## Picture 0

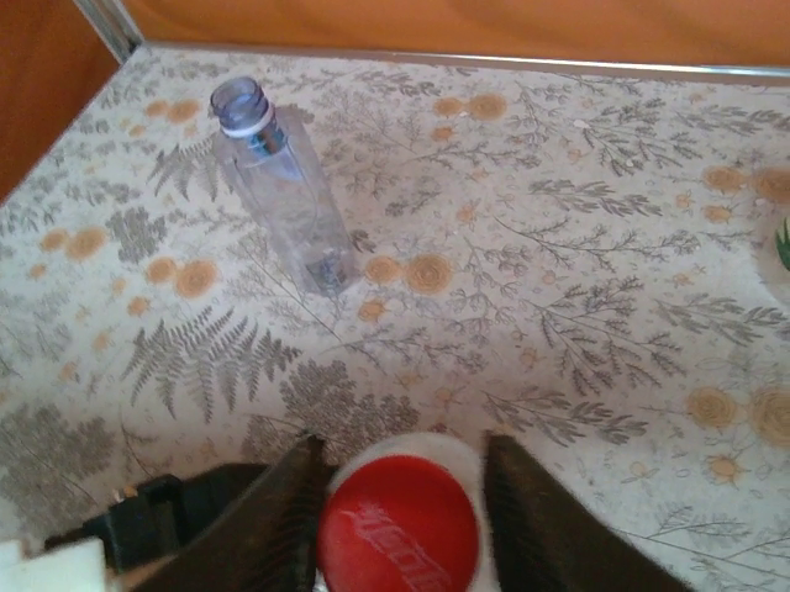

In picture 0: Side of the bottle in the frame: left.
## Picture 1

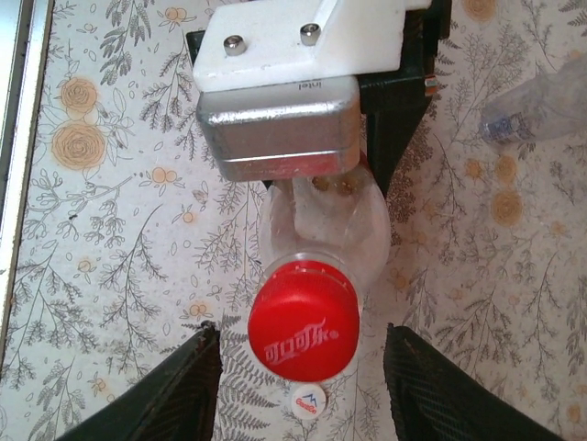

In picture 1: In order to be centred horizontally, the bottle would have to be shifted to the left.
